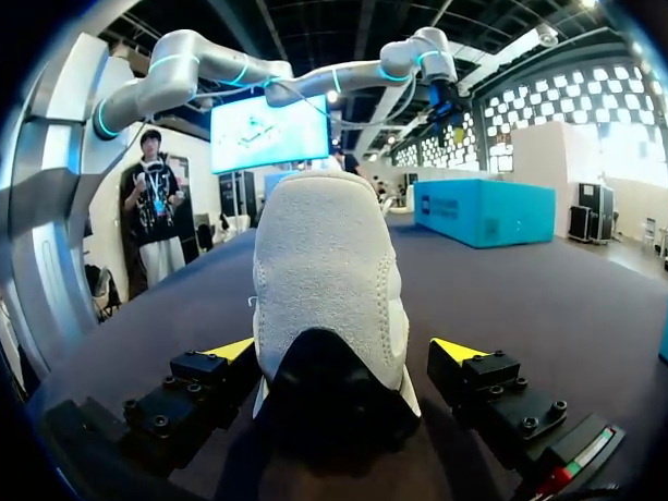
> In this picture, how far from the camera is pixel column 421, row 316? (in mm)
202 mm
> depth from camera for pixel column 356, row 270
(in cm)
6.3 cm
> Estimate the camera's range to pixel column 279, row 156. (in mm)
1701 mm
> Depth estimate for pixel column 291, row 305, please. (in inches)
2.5 in
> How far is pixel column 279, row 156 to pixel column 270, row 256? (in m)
1.848 m
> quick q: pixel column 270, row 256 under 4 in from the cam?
yes
